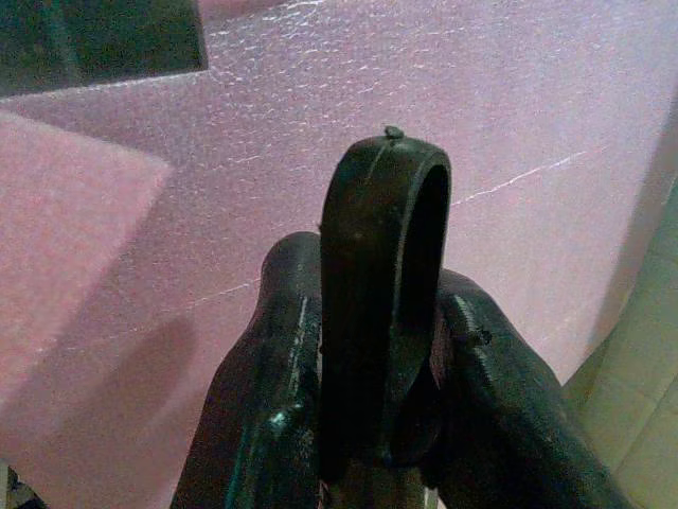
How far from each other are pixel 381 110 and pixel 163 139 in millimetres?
75

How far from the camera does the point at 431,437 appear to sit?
0.216ft

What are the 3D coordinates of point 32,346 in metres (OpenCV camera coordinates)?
(-0.083, 0.023, 0.113)

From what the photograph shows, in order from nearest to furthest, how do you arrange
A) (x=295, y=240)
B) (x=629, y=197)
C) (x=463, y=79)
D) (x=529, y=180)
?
(x=295, y=240) → (x=463, y=79) → (x=529, y=180) → (x=629, y=197)

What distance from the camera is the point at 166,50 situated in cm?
10.3

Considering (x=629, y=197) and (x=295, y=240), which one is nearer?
(x=295, y=240)

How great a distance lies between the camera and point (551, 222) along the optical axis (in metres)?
0.263

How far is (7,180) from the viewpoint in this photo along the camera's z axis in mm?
94

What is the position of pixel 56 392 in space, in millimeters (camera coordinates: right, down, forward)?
(-83, 39, 122)

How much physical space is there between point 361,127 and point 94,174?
0.277 ft

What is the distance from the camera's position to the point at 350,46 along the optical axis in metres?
0.133

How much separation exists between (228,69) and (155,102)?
2.2cm

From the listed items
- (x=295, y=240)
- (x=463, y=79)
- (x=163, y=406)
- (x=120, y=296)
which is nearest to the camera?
(x=295, y=240)

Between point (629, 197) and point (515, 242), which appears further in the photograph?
point (629, 197)

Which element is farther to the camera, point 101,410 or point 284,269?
point 101,410

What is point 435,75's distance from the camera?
158 mm

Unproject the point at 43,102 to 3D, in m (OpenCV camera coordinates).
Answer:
(-0.066, -0.035, 0.093)

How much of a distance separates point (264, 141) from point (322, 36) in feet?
0.118

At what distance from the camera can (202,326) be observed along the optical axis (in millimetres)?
142

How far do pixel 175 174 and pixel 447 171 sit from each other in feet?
0.264

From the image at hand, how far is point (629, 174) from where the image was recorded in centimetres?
31.9

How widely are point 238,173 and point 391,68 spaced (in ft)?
0.212

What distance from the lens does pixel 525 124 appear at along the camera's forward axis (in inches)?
8.05
